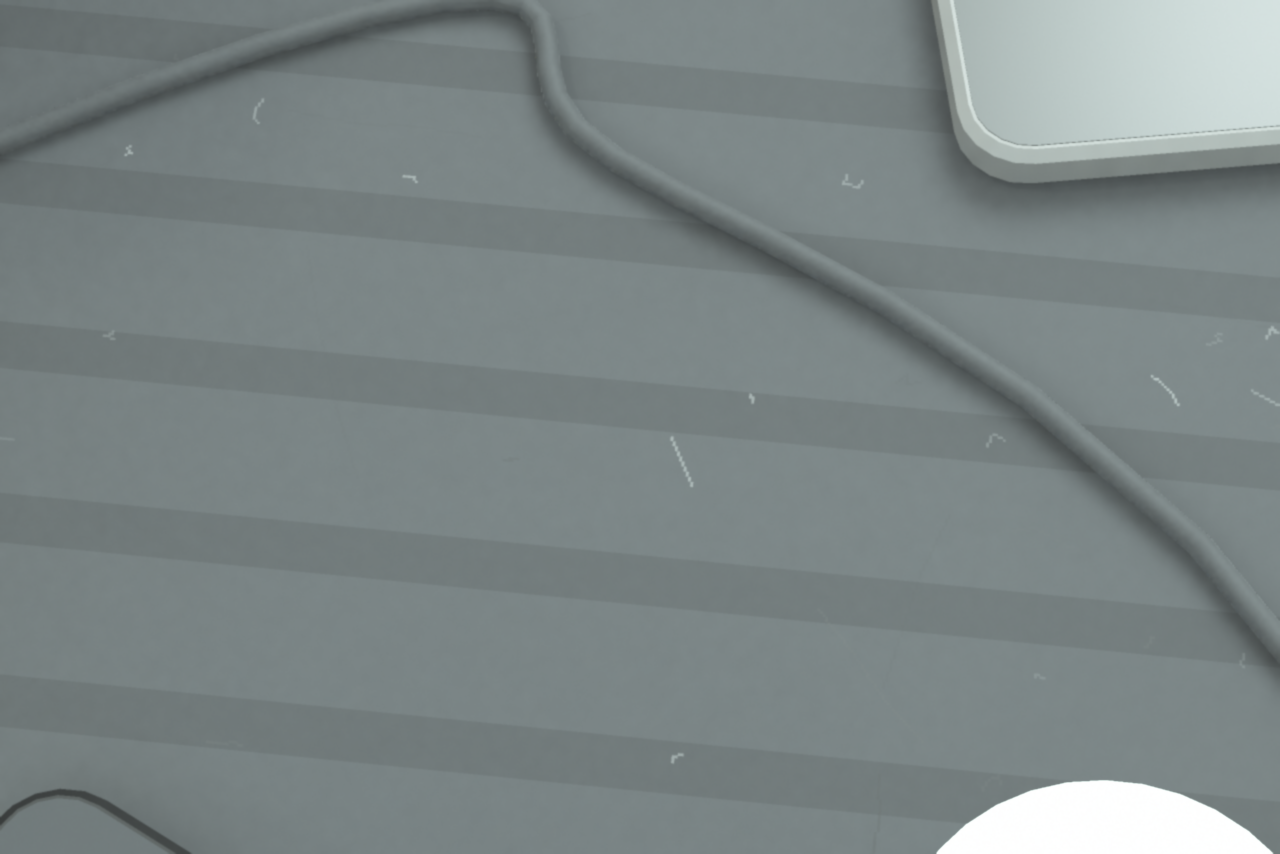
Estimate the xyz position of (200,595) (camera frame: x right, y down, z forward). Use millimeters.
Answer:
(-58, 22, 458)

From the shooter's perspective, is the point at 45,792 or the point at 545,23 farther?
the point at 545,23

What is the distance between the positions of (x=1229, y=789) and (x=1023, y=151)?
0.096 m

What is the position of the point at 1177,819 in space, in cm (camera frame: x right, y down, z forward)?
(6.1, 4.5, 39.2)

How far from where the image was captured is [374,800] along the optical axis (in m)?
0.444

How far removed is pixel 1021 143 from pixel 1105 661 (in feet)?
0.253

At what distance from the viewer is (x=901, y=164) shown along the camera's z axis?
492 mm

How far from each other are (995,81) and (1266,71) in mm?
39

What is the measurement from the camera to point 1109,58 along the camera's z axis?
49.1 centimetres

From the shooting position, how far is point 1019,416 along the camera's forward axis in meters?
0.472

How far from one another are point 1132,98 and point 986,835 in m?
0.138

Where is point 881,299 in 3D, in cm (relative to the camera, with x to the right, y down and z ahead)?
(3.3, -1.8, 47.7)

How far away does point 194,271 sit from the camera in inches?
18.98

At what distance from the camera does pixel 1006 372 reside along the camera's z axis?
0.471m

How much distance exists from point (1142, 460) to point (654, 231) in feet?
0.248

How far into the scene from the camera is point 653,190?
0.487 meters

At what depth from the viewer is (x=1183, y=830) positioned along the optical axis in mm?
391

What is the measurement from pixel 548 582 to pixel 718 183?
0.067 meters

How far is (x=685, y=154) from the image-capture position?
1.615ft
